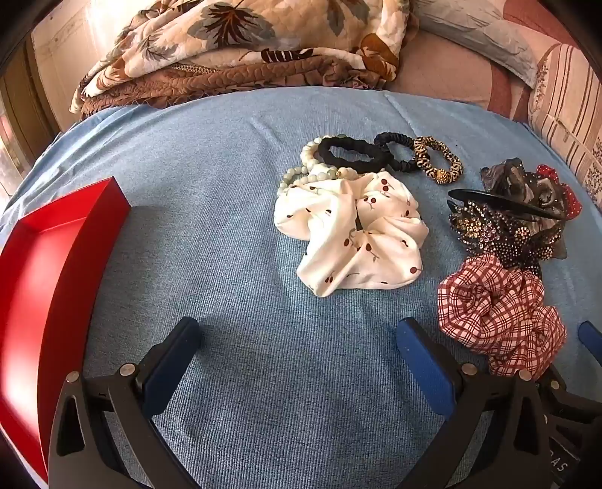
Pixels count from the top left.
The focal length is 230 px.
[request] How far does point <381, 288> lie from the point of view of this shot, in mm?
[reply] Around 110 millimetres
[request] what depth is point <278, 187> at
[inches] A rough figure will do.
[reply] Around 6 inches
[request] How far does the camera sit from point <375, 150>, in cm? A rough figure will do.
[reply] Around 17 centimetres
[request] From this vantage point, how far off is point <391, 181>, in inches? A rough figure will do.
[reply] Around 5 inches
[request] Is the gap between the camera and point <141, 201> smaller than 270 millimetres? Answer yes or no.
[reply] Yes
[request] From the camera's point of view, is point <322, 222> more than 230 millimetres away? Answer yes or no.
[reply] No
